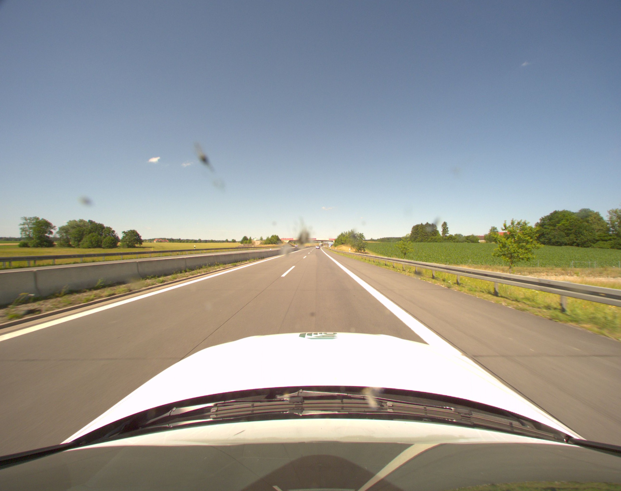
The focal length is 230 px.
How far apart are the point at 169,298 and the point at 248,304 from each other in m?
2.61

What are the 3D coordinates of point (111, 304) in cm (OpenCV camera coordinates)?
(-543, 159, 621)

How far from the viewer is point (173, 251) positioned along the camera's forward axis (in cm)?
3188

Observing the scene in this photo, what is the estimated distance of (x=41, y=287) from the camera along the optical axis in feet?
21.3

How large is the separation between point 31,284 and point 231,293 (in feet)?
16.9

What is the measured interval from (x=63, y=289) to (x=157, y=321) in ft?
15.7

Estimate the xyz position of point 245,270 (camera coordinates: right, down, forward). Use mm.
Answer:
(-4320, 1615, 14508)

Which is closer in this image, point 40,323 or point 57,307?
point 40,323

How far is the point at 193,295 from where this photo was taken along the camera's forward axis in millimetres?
7185

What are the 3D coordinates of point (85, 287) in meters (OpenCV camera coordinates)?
(-7.45, 1.38, 7.56)

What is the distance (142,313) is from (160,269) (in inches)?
279

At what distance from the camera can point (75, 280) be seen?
7.42 meters

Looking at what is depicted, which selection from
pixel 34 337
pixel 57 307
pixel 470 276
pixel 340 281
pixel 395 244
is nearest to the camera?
pixel 34 337

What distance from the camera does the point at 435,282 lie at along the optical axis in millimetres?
9717

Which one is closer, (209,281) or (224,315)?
(224,315)

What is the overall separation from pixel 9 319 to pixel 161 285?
14.9 ft

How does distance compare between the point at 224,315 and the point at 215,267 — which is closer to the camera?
the point at 224,315

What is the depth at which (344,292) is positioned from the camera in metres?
7.55

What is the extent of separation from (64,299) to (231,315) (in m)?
5.09

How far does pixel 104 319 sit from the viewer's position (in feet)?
15.9

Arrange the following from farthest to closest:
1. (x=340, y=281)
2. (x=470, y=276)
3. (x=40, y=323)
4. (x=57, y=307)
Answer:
1. (x=340, y=281)
2. (x=470, y=276)
3. (x=57, y=307)
4. (x=40, y=323)

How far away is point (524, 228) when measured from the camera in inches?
702

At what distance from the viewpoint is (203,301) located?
6549mm
